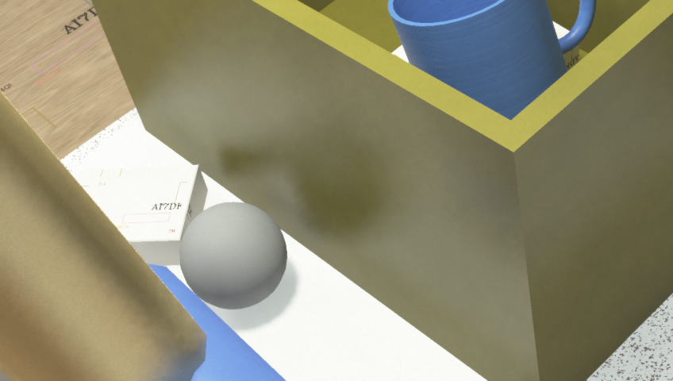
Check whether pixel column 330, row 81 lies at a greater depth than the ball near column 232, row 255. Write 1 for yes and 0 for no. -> 0
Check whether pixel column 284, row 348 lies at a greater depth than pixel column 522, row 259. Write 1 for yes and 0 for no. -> 1
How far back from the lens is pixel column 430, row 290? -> approximately 71 centimetres
